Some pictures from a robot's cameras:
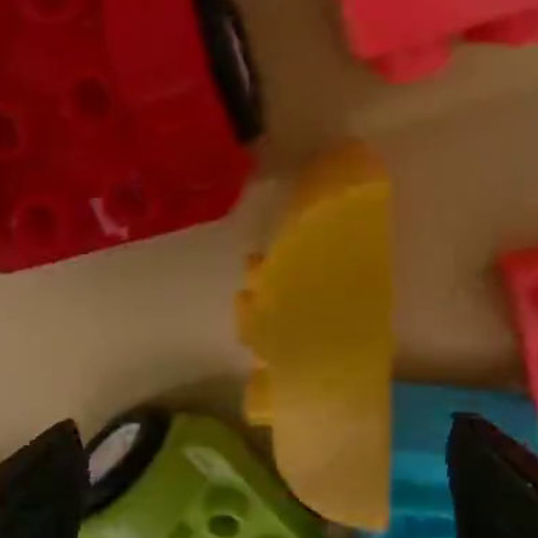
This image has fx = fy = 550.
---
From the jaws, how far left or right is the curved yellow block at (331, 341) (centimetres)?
right 1.0 centimetres
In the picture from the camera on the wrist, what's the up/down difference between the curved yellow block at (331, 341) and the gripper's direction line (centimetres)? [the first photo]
up 2.0 centimetres
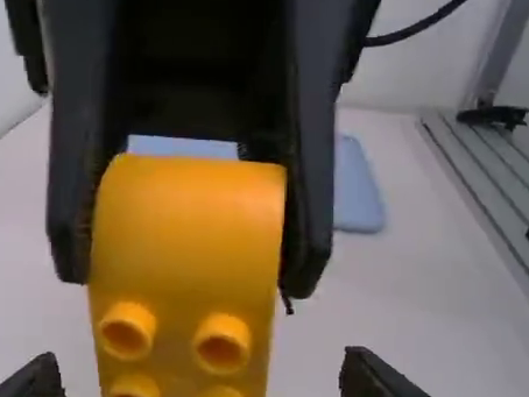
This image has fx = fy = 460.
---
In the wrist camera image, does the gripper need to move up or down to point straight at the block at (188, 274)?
up
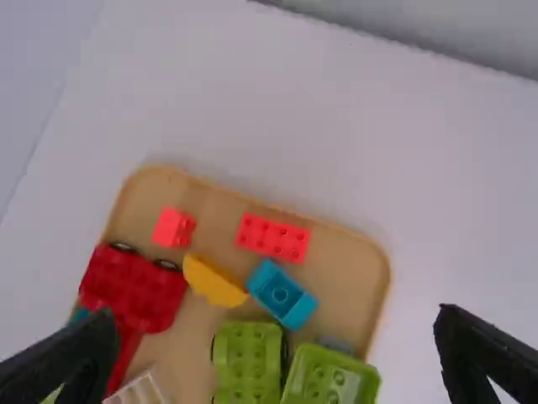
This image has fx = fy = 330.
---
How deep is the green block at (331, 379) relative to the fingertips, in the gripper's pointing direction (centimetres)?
approx. 9.8 centimetres
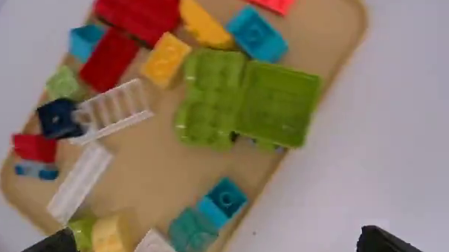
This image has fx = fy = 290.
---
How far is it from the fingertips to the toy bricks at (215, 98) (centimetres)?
approx. 19.5 centimetres
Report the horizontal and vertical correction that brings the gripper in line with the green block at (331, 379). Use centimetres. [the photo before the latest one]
right 4.3 centimetres and down 16.0 centimetres
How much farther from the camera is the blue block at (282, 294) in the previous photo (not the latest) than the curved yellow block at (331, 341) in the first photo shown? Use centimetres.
19.4 centimetres
